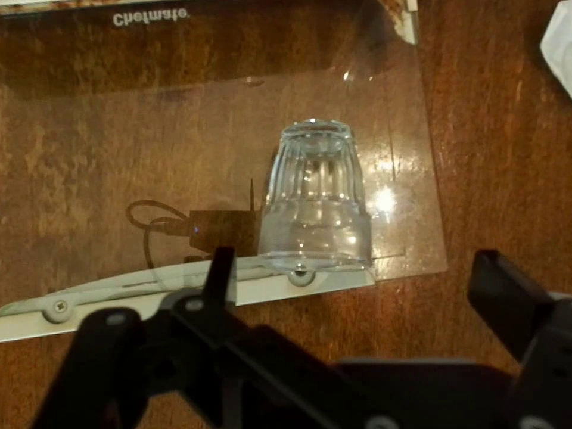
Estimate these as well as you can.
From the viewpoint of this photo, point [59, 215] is 24.2 cm away.
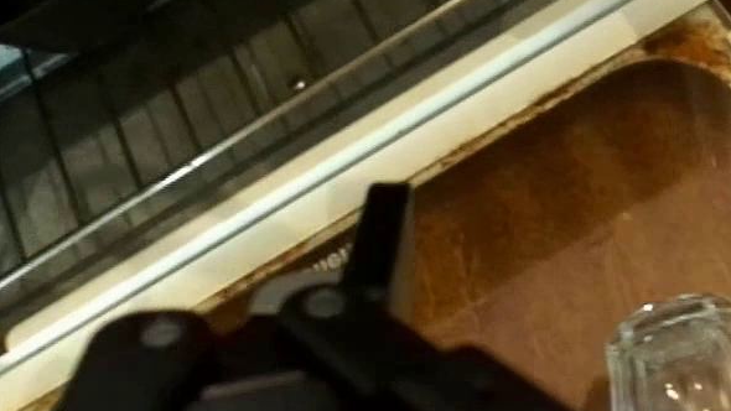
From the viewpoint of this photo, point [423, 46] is 30.1 cm away.
